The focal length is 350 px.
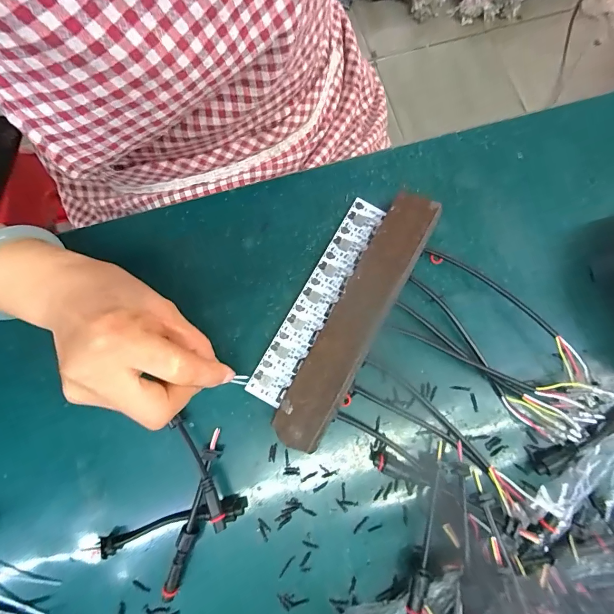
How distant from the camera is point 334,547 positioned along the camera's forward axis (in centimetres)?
24.6

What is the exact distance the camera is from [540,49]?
3.851 feet

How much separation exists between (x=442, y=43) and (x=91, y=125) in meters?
1.418

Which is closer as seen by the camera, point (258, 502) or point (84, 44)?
point (84, 44)

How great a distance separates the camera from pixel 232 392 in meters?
0.269

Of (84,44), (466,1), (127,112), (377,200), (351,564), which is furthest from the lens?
(466,1)

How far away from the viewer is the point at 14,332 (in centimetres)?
43.0

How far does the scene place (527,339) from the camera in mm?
276

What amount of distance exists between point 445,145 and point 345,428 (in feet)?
0.812

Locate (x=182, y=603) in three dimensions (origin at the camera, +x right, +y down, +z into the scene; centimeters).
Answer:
(-8.4, 19.9, 24.2)

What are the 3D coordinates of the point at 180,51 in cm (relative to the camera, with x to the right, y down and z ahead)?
(-6.2, -12.4, 17.1)

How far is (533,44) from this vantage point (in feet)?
3.854

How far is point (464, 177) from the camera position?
11.71 inches

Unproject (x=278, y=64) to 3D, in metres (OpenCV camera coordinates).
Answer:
(-0.018, -0.155, 0.225)

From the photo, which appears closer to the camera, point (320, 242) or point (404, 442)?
point (404, 442)

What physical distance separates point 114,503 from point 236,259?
196 millimetres

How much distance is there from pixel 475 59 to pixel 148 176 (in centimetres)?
134.9

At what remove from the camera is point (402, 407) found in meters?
0.263

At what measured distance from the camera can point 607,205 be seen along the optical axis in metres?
0.286

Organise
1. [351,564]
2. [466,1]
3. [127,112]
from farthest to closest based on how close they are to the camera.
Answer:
[466,1]
[351,564]
[127,112]

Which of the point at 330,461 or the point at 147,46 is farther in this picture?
the point at 330,461

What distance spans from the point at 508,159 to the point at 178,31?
271mm

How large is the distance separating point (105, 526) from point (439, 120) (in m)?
1.355
